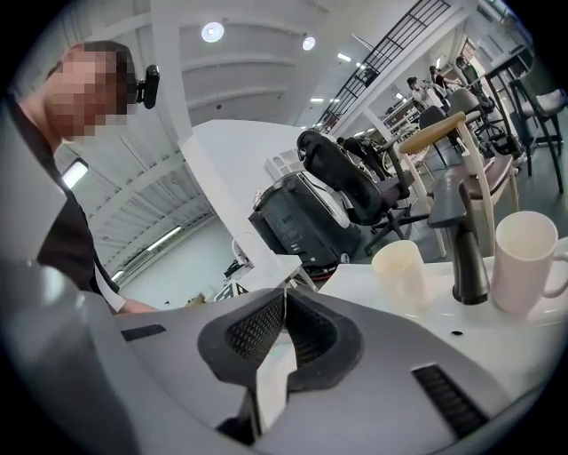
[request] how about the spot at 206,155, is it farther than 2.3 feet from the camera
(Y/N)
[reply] Y
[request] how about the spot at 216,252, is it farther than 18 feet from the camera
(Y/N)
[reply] N
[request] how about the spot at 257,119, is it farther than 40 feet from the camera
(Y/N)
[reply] N
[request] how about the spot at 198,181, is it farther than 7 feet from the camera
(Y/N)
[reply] N
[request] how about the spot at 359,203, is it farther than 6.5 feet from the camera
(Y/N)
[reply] N
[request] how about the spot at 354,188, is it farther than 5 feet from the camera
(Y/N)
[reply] N
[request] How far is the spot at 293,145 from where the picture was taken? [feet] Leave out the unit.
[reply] 10.0
